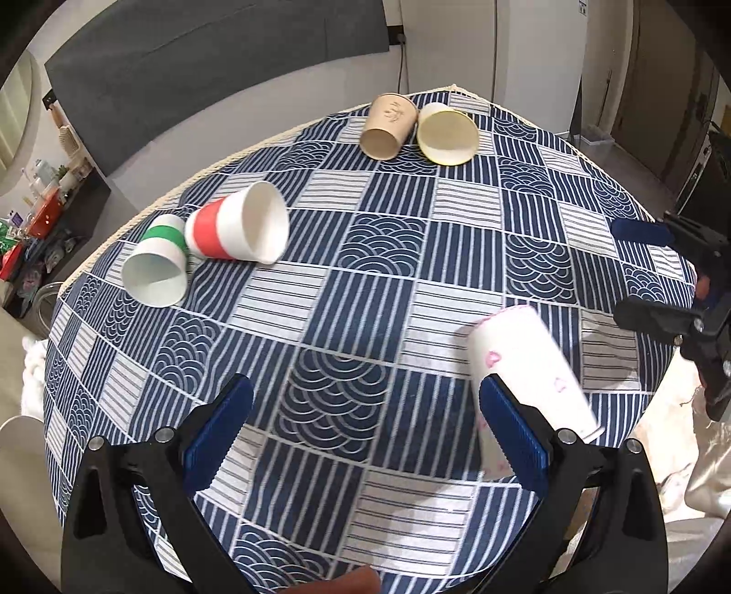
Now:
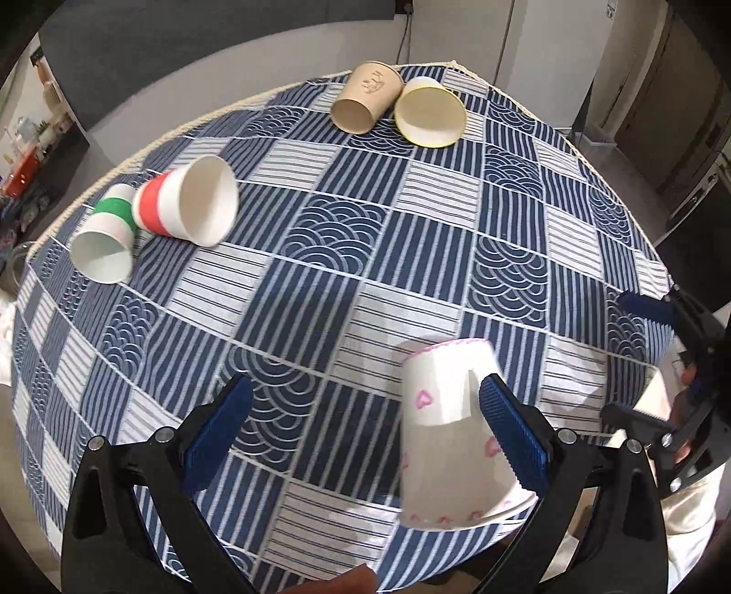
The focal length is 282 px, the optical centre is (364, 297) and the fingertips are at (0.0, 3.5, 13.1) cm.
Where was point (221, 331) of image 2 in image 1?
[288, 337]
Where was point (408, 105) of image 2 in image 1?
[427, 130]
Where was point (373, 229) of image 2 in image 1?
[417, 238]
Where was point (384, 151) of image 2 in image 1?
[412, 172]
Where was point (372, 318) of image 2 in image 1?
[430, 311]
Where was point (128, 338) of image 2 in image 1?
[186, 355]
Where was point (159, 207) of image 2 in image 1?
[218, 228]
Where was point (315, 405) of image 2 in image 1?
[388, 393]
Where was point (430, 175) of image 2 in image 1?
[456, 188]
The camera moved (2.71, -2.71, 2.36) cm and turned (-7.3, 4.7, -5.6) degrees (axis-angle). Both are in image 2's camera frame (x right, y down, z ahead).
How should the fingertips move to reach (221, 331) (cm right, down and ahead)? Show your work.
In image 1: (288, 337)
Lens distortion: too large to triangulate
Estimated depth ≈ 18.9 cm
Right of the camera ≈ -10.6 cm
Down from the camera ≈ 2.5 cm
Offset = (right, down, depth) - fingertips = (-10.6, 2.5, 18.9) - (0.0, 3.5, 13.1) = (-10.6, -1.0, 5.8) cm
If I closed now, would that point be between the fingertips? no
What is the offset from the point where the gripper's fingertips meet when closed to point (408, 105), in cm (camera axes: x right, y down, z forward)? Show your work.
In image 1: (427, 130)
Lens distortion: too large to triangulate
Estimated depth ≈ 23.4 cm
Right of the camera ≈ 4.4 cm
Down from the camera ≈ -19.4 cm
Offset = (right, down, depth) - fingertips = (4.4, -19.4, 23.4) - (0.0, 3.5, 13.1) = (4.4, -22.9, 10.3) cm
If I closed now, would that point be between the fingertips? no
